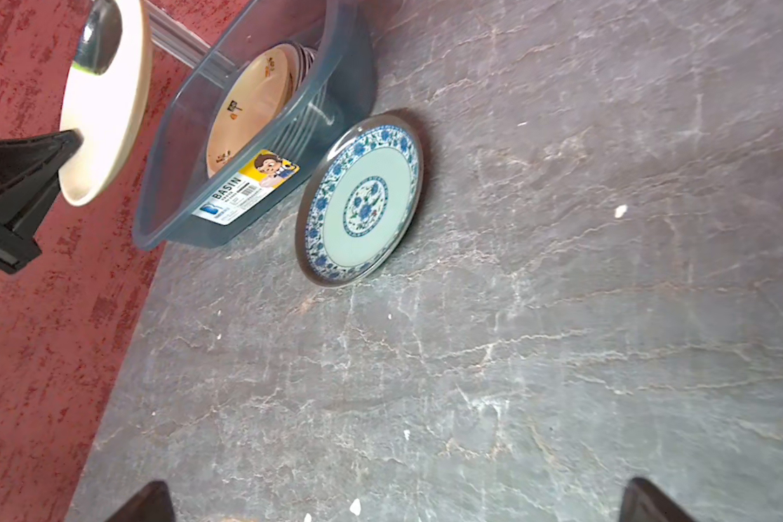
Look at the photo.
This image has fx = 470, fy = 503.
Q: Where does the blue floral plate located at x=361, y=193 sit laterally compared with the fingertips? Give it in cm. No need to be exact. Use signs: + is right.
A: -2
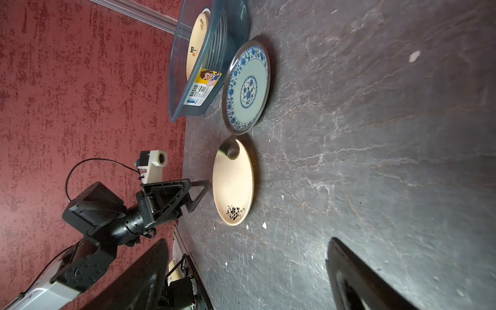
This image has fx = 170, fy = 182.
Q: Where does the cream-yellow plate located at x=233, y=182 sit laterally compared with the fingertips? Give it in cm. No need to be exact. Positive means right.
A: -2
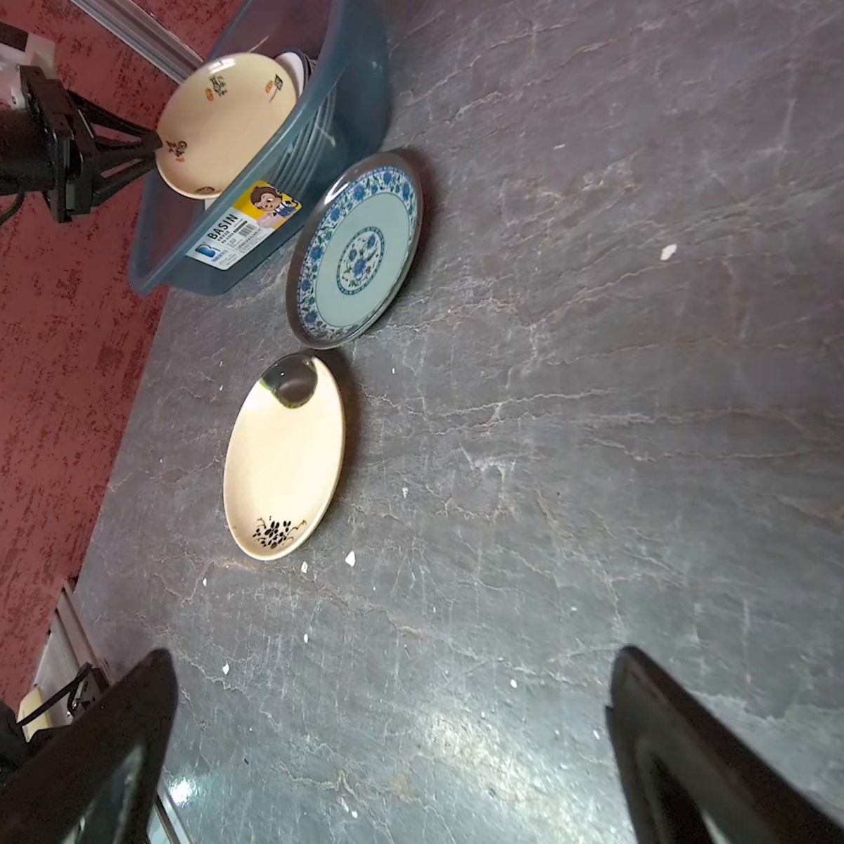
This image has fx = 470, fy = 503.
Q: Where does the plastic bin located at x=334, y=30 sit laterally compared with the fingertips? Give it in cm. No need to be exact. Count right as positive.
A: -3
